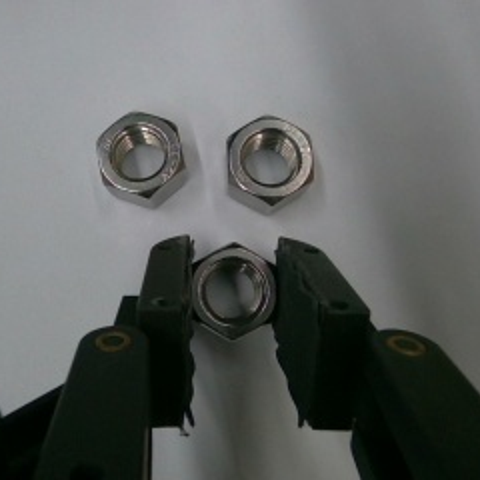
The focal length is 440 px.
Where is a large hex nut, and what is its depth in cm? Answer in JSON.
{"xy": [141, 129], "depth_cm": 11.3}
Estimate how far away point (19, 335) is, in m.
0.11
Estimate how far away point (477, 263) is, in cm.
11.2
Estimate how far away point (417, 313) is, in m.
0.11
